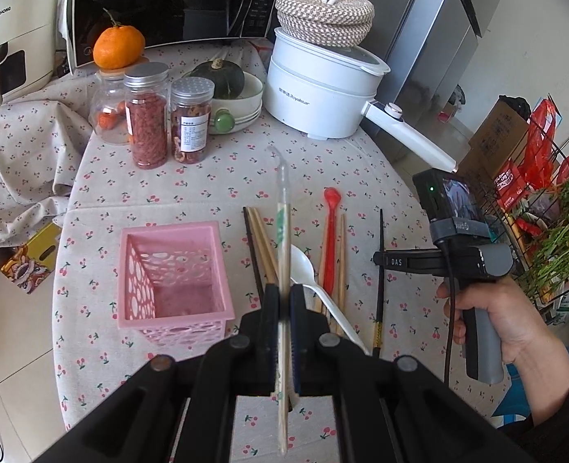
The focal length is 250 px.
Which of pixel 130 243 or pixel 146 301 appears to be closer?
pixel 130 243

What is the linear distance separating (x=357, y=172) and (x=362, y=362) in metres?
0.423

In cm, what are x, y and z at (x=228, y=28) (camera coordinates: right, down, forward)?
(-12.5, -45.2, 41.7)

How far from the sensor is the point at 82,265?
0.219m

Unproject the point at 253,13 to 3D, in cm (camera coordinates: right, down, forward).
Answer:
(-7.0, -49.6, 41.2)

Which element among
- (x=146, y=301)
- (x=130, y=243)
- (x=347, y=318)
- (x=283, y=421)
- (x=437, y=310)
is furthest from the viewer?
(x=437, y=310)

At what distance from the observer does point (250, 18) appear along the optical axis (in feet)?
1.372

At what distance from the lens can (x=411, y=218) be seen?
41.0 centimetres

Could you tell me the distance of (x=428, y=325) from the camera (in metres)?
0.287

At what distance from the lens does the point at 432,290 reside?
0.325 m

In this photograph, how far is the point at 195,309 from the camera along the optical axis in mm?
234

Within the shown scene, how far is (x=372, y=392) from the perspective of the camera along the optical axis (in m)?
0.052

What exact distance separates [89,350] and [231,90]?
411 millimetres

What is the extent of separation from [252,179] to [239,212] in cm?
6.6

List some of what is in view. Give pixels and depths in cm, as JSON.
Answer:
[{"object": "pink basket", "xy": [173, 277], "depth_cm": 22.5}]

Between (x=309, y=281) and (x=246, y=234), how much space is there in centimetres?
9.5

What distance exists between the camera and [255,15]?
41.9cm

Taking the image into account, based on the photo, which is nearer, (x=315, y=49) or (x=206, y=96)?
(x=206, y=96)
